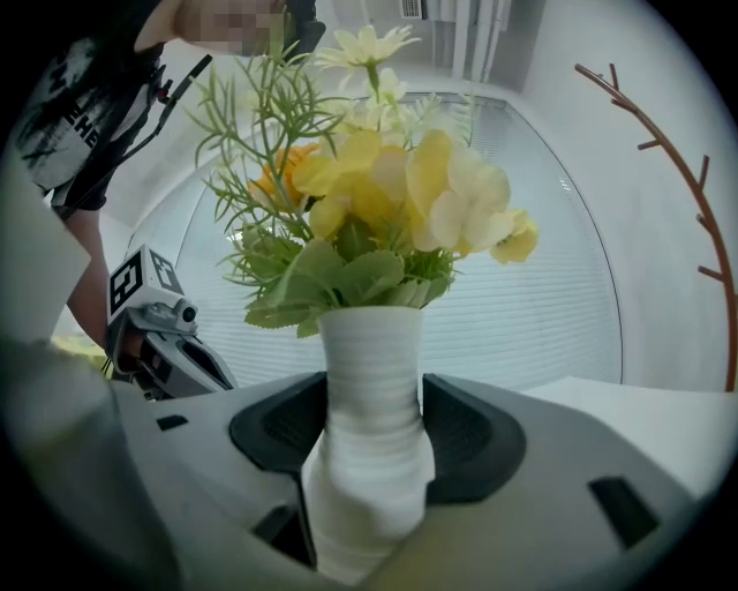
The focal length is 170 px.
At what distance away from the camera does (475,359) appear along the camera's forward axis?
1.378ft

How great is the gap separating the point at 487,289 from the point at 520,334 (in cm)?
17.0

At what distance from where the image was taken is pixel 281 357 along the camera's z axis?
1.624 feet

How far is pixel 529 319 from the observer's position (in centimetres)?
41.5

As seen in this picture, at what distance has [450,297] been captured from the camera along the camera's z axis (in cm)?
47.8

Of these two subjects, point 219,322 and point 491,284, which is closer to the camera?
point 491,284

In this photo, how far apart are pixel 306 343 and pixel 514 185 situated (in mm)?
995

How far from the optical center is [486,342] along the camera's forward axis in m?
0.426

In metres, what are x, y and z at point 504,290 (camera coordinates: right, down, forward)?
(0.404, -0.002, 0.453)

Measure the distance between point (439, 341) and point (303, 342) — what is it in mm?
396

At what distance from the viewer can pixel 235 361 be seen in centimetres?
51.6

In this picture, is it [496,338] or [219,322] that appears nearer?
[496,338]

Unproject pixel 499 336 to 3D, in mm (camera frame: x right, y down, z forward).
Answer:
(367, 130, 423)

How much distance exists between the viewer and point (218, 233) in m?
0.712

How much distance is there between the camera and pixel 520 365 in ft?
1.272

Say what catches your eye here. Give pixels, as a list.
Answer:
- brown branch-shaped stand (710, 218)
- ribbed white vase (371, 427)

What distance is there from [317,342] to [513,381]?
58.3cm
